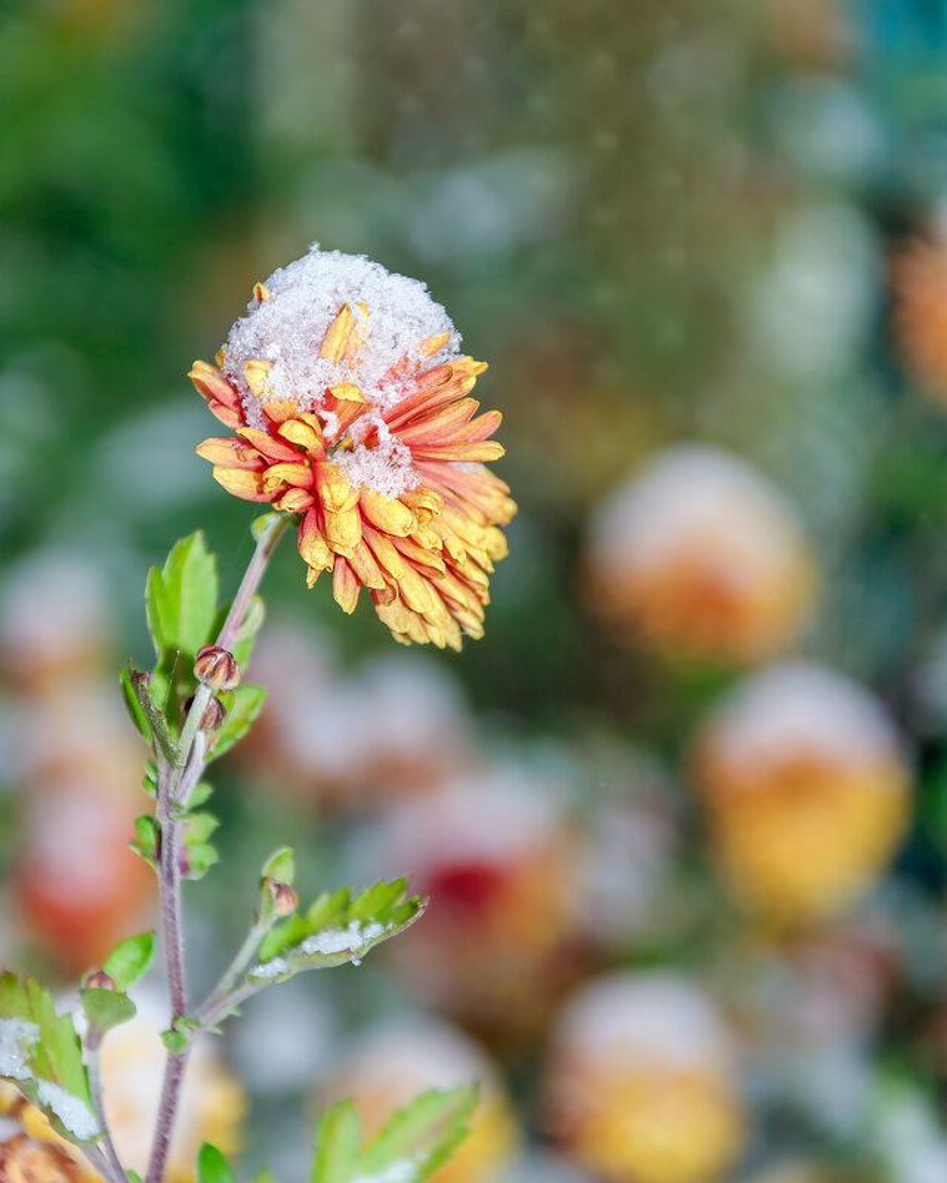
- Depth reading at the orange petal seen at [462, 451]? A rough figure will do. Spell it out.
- Two hundred fourteen millimetres.
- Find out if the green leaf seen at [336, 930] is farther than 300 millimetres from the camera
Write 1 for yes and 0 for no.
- 0
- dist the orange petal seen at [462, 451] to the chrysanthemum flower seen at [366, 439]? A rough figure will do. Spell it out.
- Eleven millimetres.
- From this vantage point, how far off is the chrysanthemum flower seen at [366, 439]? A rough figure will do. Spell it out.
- Two hundred twelve millimetres.
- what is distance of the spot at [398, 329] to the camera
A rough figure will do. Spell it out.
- Two hundred twenty millimetres.
